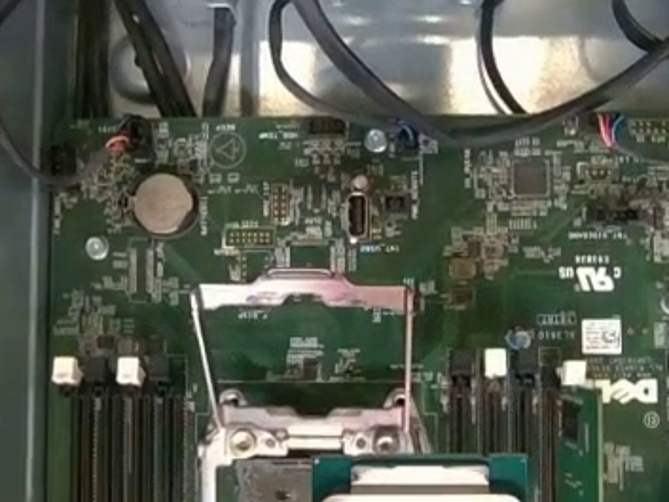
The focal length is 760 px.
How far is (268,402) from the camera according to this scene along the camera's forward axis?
0.823ft

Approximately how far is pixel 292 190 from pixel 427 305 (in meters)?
0.059

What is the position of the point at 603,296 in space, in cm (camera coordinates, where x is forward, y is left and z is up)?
(24.5, -8.9, -1.5)

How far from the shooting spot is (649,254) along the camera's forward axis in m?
0.244

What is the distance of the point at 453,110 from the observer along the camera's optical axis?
26.6 cm

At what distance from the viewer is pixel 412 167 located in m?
0.253

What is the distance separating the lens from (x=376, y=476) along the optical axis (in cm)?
15.8

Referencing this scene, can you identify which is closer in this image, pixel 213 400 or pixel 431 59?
pixel 213 400

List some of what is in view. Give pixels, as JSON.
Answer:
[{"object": "cpu cover", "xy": [315, 288]}]

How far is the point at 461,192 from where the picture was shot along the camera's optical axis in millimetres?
251

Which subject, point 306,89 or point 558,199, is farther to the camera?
point 306,89

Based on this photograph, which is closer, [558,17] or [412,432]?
[412,432]

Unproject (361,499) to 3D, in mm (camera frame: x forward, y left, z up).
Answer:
(154, -6, -51)

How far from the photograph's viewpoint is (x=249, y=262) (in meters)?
0.254

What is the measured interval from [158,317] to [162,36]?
100 mm

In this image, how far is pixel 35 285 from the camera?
0.253 m

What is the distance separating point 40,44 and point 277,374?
0.135 meters

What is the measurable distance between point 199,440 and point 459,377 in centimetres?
8.8
